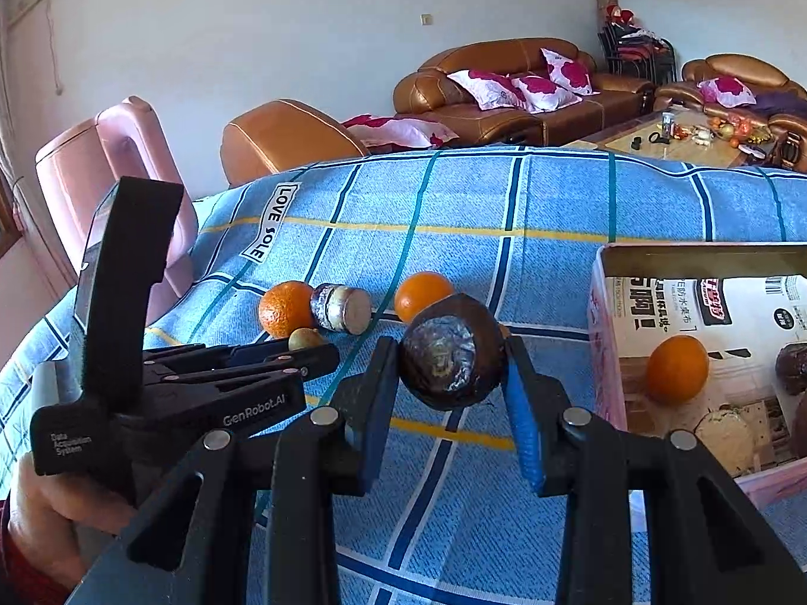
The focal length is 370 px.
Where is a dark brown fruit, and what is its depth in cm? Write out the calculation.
Position in the image: (453, 345)
Edges: (408, 388), (496, 321)
Size in pixels = sqrt((496 - 408)^2 + (388 - 321)^2) = 111 px
Real size ≈ 3.5 cm
Distance = focal length * real size / size in pixels = 370 * 3.5 / 111 = 11.7 cm
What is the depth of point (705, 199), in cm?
23.1
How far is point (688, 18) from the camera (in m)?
2.621
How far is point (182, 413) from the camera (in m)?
0.087
